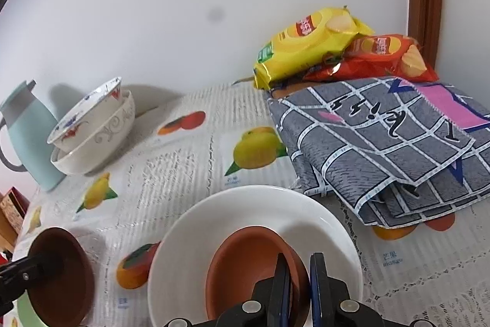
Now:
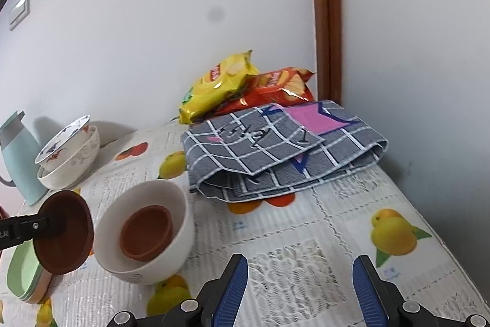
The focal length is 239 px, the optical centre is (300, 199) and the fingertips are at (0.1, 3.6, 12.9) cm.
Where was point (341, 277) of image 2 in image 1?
out of view
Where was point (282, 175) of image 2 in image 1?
[441, 185]
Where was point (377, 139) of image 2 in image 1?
out of view
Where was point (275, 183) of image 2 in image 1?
[438, 198]
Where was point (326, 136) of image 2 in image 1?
[473, 134]
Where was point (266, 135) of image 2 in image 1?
[402, 121]
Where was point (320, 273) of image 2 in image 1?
out of view
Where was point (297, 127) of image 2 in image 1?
[439, 116]
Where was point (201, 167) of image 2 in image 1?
[352, 171]
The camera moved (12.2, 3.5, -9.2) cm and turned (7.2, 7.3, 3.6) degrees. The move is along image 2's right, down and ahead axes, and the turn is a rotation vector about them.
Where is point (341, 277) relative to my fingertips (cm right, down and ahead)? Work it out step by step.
Match in image 1: out of view, so can't triangulate
Depth by eye ≈ 20.9 cm
Right of the camera ≈ 3.7 cm
Down from the camera ≈ 7.1 cm
Offset = (right, down, depth) - fingertips = (3.7, 7.1, 20.9) - (0.1, 3.6, 12.9) = (3.6, 3.5, 8.0) cm
Is that point where the fingertips would close? no
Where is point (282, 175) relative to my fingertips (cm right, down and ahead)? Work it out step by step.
Match in image 1: (441, 185)
Lens distortion: too large to triangulate
Depth by eye ≈ 29.3 cm
Right of the camera = (x - centre x) · depth / focal length = (282 - 300) · 29.3 / 239 = -2.2 cm
Down from the camera = (y - centre y) · depth / focal length = (175 - 199) · 29.3 / 239 = -2.9 cm
Offset = (right, down, depth) - fingertips = (-2.2, -2.9, 29.3) - (0.1, 3.6, 12.9) = (-2.3, -6.5, 16.4) cm
Is that point where the fingertips would close? no
